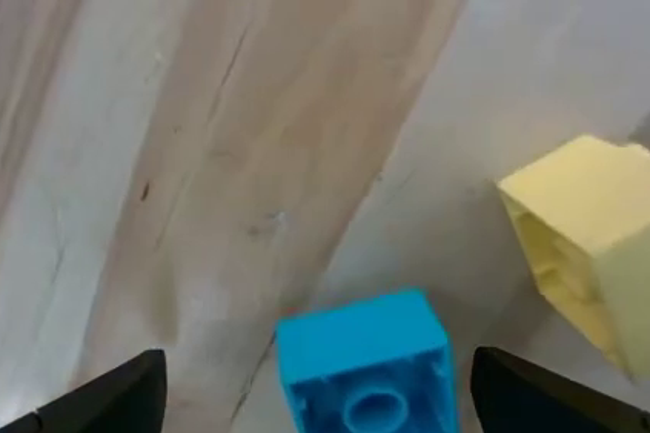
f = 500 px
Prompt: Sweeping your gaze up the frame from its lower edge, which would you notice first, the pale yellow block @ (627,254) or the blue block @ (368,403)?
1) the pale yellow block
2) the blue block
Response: 2

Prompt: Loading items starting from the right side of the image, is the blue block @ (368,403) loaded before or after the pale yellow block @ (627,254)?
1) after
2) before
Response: 1

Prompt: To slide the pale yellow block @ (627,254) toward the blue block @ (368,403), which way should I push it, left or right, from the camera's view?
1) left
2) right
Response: 1

